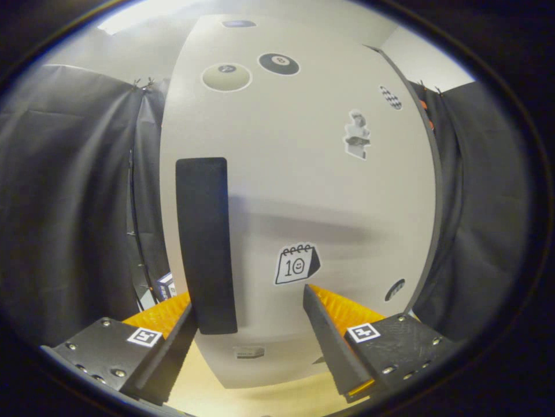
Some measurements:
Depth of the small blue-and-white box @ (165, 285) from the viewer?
~17.3 inches
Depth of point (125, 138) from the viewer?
~24.5 inches
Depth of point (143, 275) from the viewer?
~26.9 inches
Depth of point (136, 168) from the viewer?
~26.8 inches
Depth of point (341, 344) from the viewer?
~2.4 inches
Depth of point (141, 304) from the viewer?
~24.7 inches
